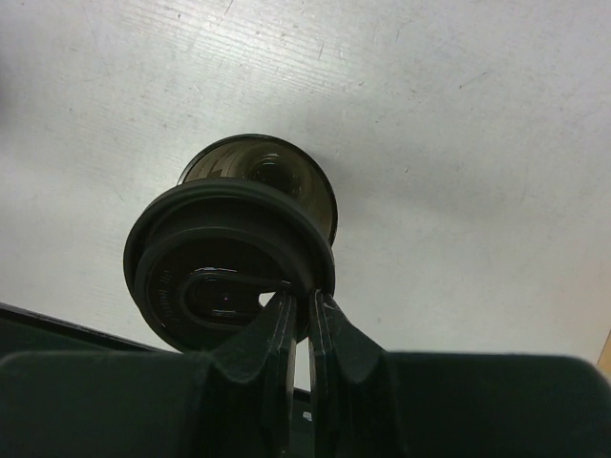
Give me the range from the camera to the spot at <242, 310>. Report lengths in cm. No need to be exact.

It's roughly 15 centimetres from the lens.

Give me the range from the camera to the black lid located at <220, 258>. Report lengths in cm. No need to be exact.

It's roughly 14 centimetres from the lens.

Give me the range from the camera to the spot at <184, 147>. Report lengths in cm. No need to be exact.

It's roughly 28 centimetres from the lens.

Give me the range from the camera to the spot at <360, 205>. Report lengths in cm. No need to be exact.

It's roughly 29 centimetres from the lens.

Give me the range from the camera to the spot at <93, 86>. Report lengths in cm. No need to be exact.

It's roughly 27 centimetres from the lens.

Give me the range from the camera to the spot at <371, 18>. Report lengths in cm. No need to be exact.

It's roughly 25 centimetres from the lens.

